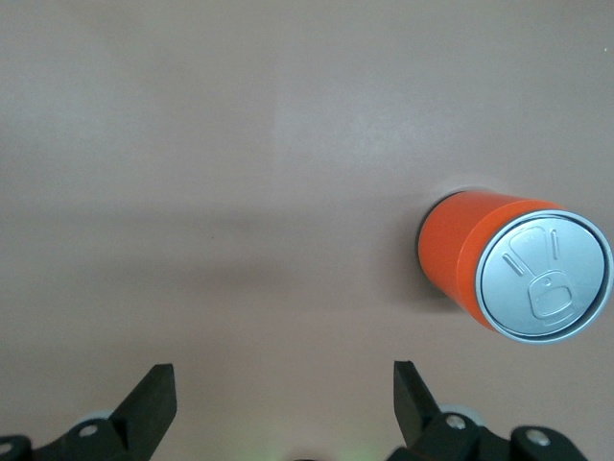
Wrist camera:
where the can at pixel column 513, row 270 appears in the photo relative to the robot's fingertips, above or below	above
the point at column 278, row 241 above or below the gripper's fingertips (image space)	above
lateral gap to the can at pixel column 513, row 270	right: 25.4 cm
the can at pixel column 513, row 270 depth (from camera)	43.4 cm
